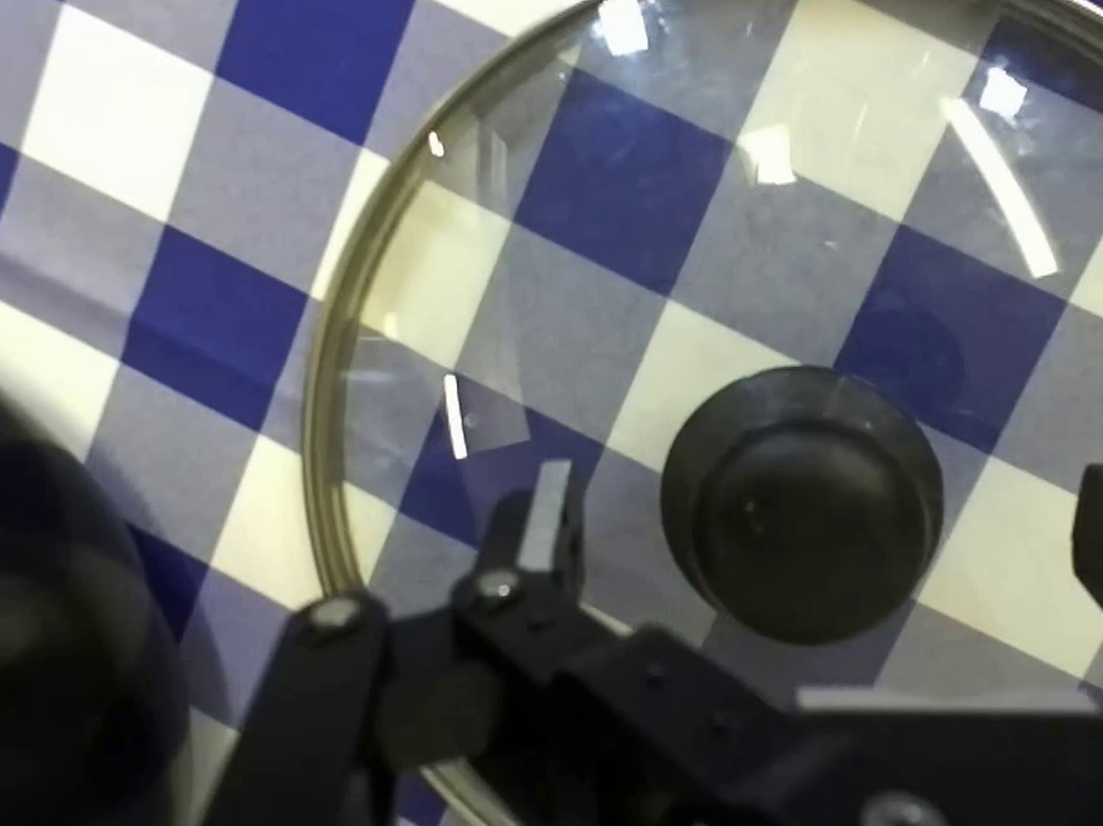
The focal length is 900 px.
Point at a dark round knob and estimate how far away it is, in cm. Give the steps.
Location: (798, 485)
Edge pixels: (684, 427), (919, 577)
Span in pixels = sqrt((919 - 684)^2 + (577 - 427)^2) = 279 px
Physical span: about 5.5 cm
Depth = focal length * physical span / span in pixels = 900 * 5.5 / 279 = 17.7 cm
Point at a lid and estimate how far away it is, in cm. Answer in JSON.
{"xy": [837, 162], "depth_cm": 21.6}
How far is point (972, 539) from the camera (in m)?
0.223
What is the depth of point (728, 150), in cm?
21.8
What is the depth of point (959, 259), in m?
0.215
